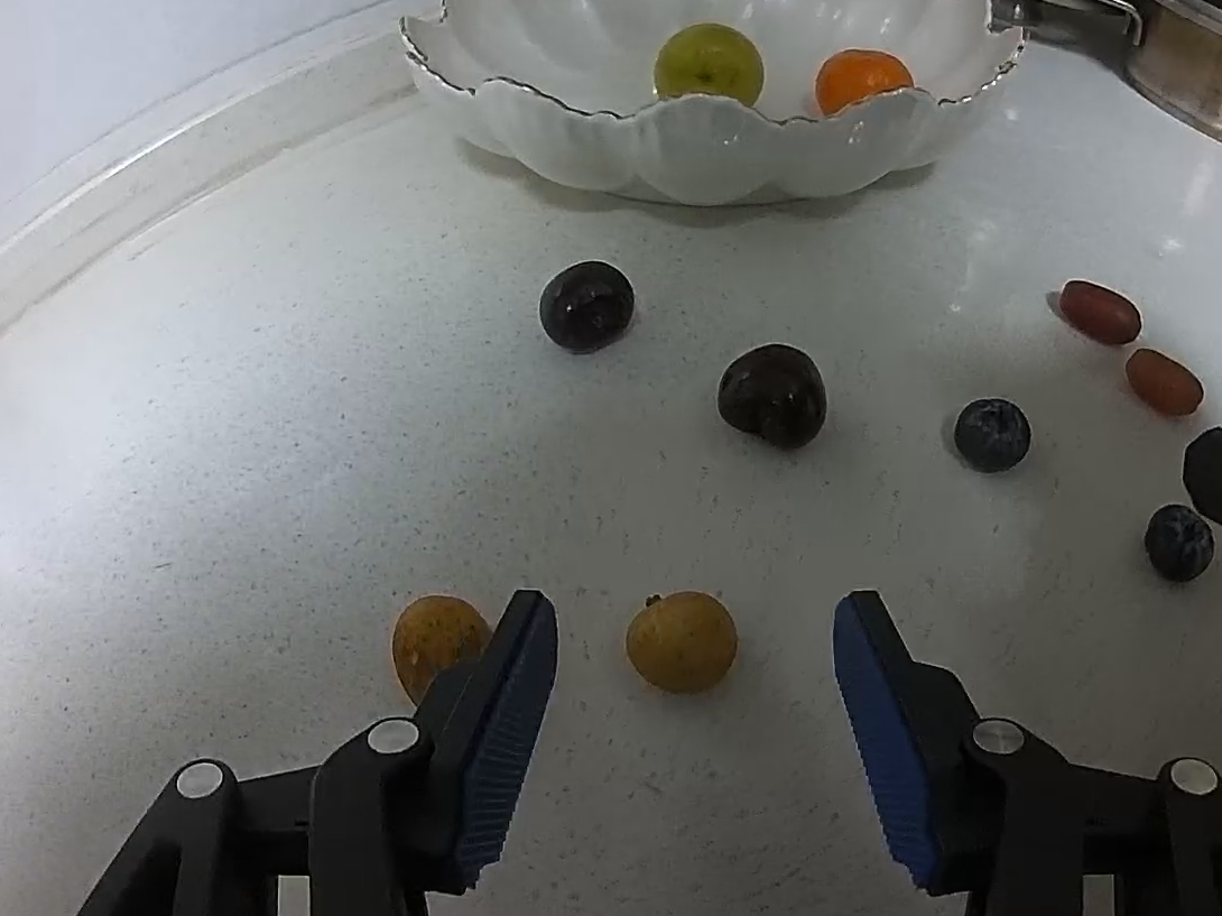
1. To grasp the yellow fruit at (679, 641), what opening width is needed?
Roughly 23mm.
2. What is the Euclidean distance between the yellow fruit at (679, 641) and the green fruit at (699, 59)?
Roughly 236mm.
